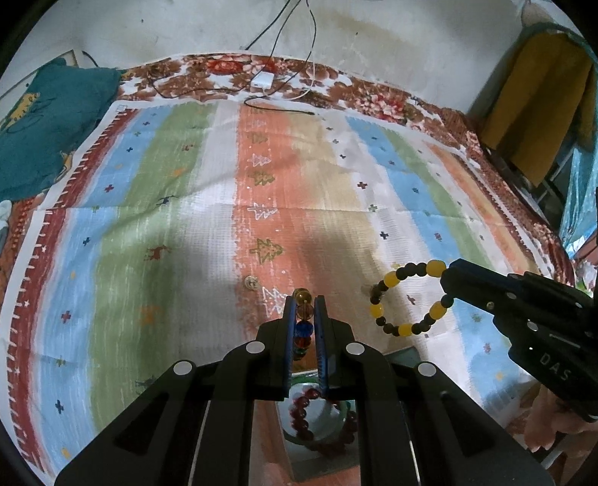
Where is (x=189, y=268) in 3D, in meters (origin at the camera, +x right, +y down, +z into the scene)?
(-0.129, 0.030, 0.253)

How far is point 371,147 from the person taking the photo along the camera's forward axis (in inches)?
21.50

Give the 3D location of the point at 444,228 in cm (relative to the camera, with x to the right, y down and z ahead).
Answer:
(30.7, -3.3, 42.3)

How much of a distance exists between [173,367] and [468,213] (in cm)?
67.6

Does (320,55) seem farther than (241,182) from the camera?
Yes

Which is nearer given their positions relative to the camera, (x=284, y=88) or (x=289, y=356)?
(x=289, y=356)

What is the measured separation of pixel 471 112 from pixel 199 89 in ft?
4.71

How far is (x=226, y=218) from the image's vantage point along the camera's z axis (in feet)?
1.01

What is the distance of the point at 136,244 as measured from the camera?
24.8 centimetres

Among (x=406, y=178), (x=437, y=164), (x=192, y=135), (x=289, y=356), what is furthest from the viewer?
(x=437, y=164)

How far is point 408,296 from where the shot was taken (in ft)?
0.98

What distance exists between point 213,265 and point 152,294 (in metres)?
0.08

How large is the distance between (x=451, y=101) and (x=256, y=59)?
1.04 meters

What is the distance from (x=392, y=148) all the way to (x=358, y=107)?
0.846 ft

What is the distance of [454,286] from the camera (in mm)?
119

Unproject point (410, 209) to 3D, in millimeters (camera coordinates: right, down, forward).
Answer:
(217, -65, 417)

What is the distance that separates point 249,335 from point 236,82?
758 millimetres

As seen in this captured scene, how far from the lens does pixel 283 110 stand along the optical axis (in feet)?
1.81

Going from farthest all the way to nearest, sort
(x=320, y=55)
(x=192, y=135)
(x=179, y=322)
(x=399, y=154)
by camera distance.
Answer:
(x=320, y=55), (x=399, y=154), (x=192, y=135), (x=179, y=322)

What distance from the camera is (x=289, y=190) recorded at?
1.215ft

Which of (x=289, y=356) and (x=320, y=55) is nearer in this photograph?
(x=289, y=356)

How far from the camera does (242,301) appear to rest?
0.25 meters

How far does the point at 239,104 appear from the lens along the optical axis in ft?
1.72
